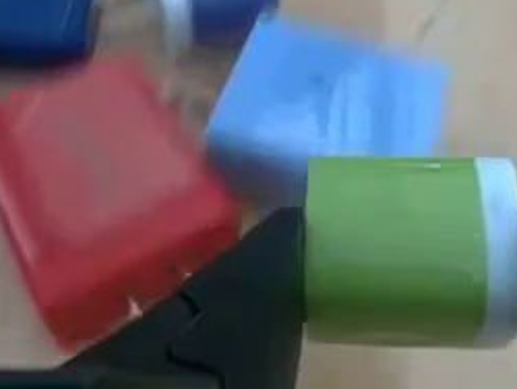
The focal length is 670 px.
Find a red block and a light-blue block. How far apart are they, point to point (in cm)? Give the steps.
Red block: pixel (118, 212), depth ~ 14.2 cm
Light-blue block: pixel (329, 96), depth ~ 16.9 cm
Offset in the image plane ~ 5.1 cm
Depth offset = 16.9 - 14.2 = 2.7 cm
Total distance = sqrt(offset in the image plane**2 + depth offset**2) = sqrt(5.1**2 + 2.7**2) = 5.8 cm
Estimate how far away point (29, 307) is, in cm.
15.4
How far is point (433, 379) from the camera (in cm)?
15.8
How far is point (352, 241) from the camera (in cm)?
9.6
